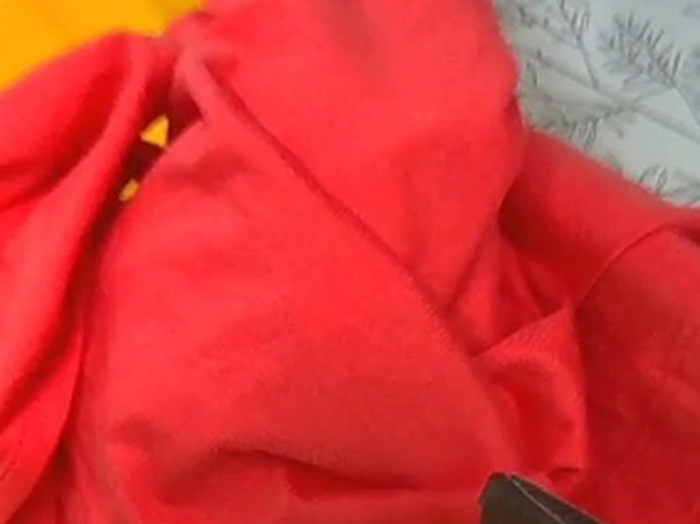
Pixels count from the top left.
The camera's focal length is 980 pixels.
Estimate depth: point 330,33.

0.218 m

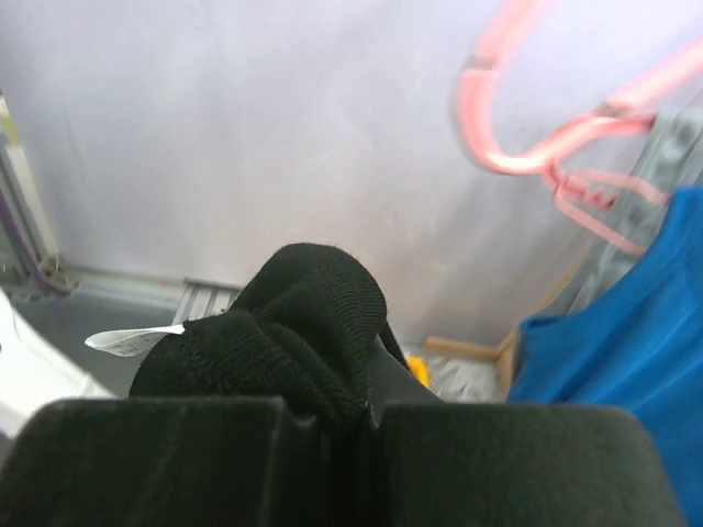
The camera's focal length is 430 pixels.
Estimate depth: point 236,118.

0.495 m

